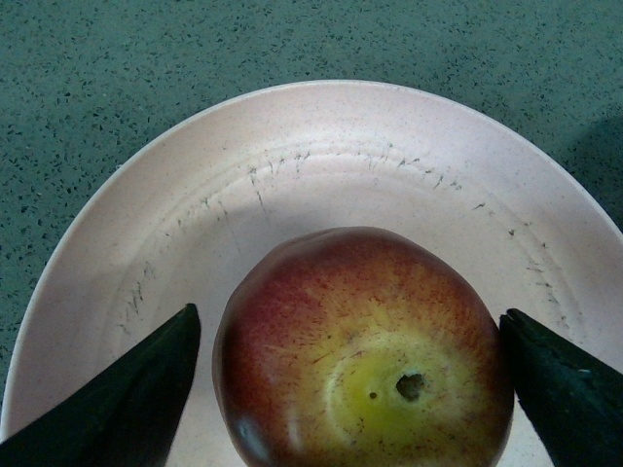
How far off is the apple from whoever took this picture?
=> 8.0 cm.
